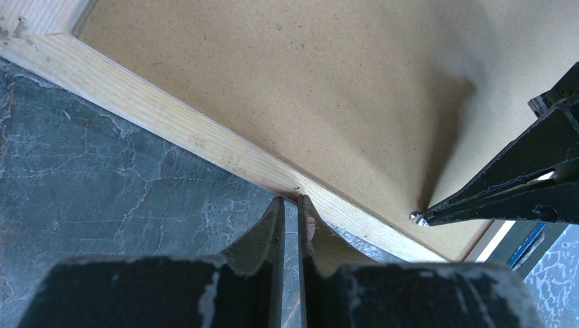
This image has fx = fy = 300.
**Question:** How far is the spot at pixel <189, 207> from where the picture was taken?
A) 6.9 centimeters
B) 14.8 centimeters
**Answer:** B

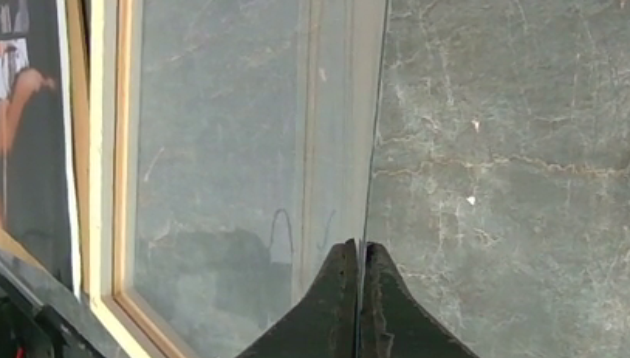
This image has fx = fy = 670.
**Question:** How far is the spot at pixel <81, 37> from where the picture was taken?
A) 111.1 centimeters
B) 68.5 centimeters
C) 42.3 centimeters
**Answer:** C

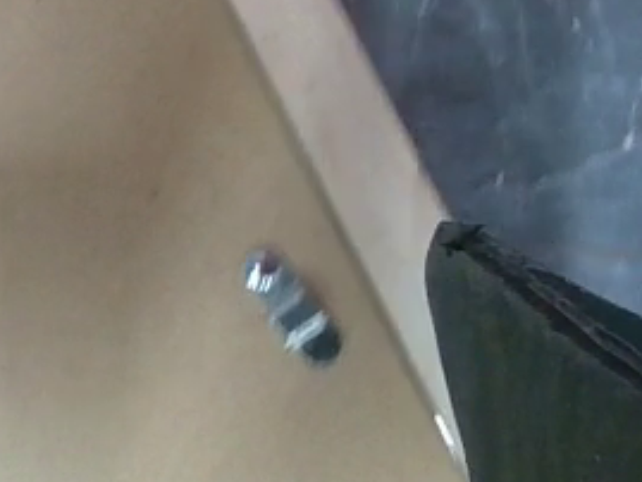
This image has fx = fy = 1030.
**Question:** How far is the spot at pixel <68, 15> from where the picture was taken?
A) 18.1 centimeters
B) 10.5 centimeters
**Answer:** A

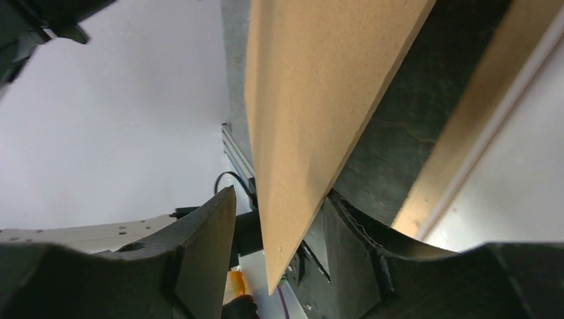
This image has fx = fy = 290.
**Question:** How far is the spot at pixel <444, 37> from where the picture was taken?
A) 19.5 centimeters
B) 27.6 centimeters
C) 13.9 centimeters
D) 38.9 centimeters
**Answer:** C

